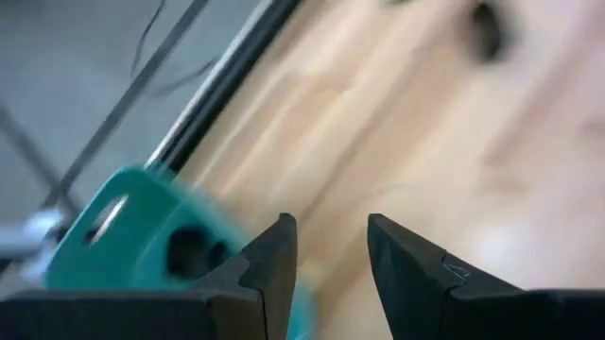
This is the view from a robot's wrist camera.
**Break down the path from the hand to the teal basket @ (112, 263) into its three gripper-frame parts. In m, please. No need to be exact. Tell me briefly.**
That's 0.19 metres left, 0.12 metres down and 0.14 metres forward.

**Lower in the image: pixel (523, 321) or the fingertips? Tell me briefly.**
In the image, pixel (523, 321) appears lower than the fingertips.

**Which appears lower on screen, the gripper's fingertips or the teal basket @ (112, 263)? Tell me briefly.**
In the image, the teal basket @ (112, 263) appears lower than the gripper's fingertips.

